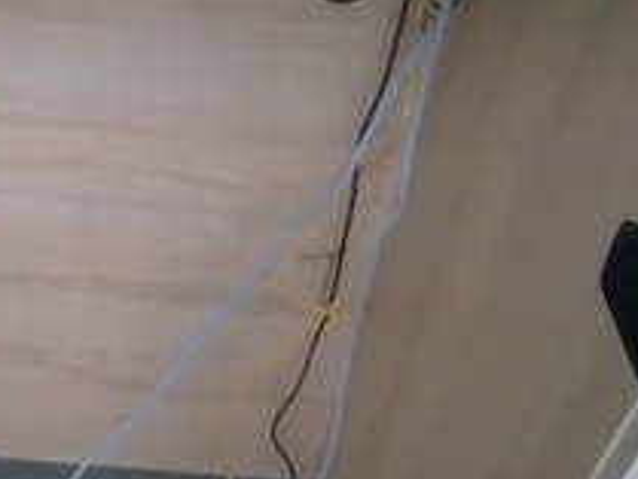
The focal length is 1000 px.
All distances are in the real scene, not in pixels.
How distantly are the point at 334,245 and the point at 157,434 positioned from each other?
14.85 inches

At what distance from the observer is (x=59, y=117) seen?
98.6 cm

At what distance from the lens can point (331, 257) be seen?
3.706 feet

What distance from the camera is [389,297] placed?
1.059 meters

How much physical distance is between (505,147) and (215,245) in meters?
0.408

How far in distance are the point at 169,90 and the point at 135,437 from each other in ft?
1.715

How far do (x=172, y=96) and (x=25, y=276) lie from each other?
288 mm

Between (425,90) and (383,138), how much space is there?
0.067m

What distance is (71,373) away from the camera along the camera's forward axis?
3.985 ft

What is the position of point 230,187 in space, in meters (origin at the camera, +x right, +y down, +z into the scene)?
(-0.096, -0.053, 1.061)

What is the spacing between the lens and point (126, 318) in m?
1.161

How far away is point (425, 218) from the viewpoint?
3.166 ft

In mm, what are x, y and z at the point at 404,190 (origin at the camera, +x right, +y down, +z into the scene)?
(79, -46, 1032)

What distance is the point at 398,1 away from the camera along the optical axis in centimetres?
95.5

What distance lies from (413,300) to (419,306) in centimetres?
1.4

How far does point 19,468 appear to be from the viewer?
4.223 ft

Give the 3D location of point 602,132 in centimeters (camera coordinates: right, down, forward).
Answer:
(16.3, -6.2, 63.9)

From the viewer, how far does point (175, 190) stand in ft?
3.468
